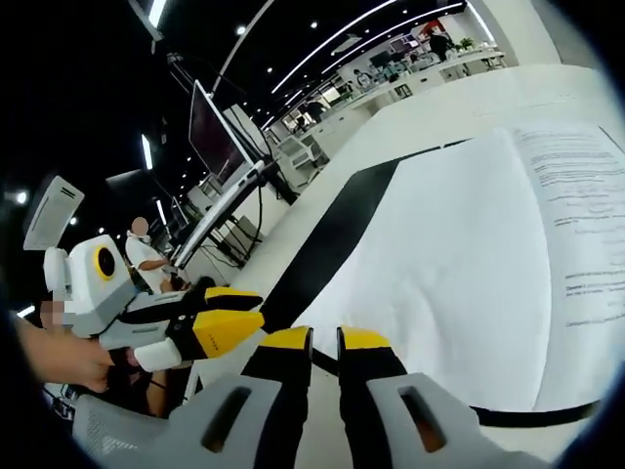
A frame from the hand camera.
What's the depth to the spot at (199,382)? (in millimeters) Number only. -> 210
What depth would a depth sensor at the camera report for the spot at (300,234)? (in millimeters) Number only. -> 352
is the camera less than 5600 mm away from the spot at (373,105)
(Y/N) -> Y.
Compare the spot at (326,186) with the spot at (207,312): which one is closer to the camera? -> spot at (207,312)
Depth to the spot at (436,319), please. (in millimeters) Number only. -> 107
